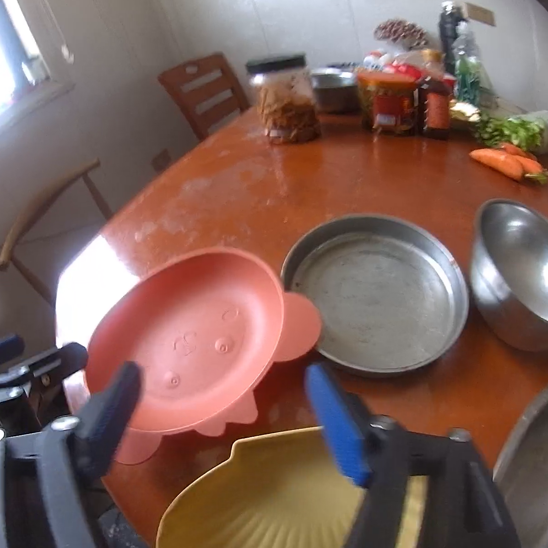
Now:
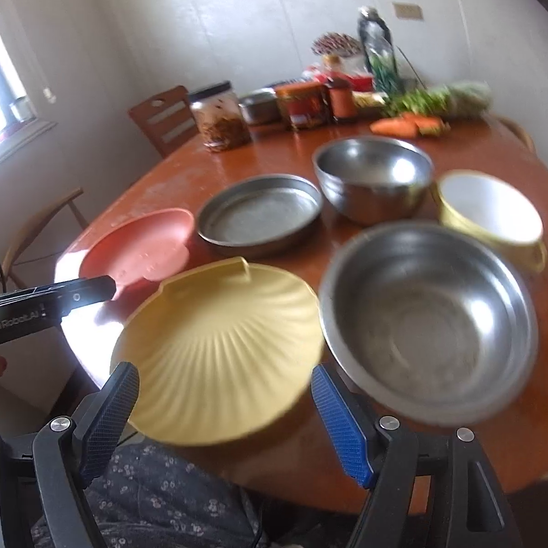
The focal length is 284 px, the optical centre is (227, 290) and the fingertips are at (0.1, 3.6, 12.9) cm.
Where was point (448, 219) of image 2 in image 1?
out of view
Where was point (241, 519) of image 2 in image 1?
out of view
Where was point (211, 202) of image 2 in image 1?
[300, 246]
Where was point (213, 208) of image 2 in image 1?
[302, 255]
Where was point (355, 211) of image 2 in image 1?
[502, 324]
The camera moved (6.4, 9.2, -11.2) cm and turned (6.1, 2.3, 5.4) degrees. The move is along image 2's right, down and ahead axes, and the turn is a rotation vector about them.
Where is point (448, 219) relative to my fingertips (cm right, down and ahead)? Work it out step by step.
Same point in image 1: out of view, so can't triangulate
Depth by eye ≈ 17.1 cm
Right of the camera ≈ 17.8 cm
Down from the camera ≈ -5.7 cm
From the fingertips = (right, down, depth) - fingertips = (17.8, -5.7, 17.1) - (0.1, 3.6, 12.9) = (17.7, -9.3, 4.2) cm
If I closed now, would that point be between the fingertips? no
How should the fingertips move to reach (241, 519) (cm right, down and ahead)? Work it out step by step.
Same point in image 1: out of view, so can't triangulate
Depth by eye ≈ 21.3 cm
Right of the camera ≈ 1.4 cm
Down from the camera ≈ 22.7 cm
From the fingertips = (right, down, depth) - fingertips = (1.4, 22.7, 21.3) - (0.1, 3.6, 12.9) = (1.3, 19.1, 8.4) cm
If I closed now, would that point be between the fingertips? no
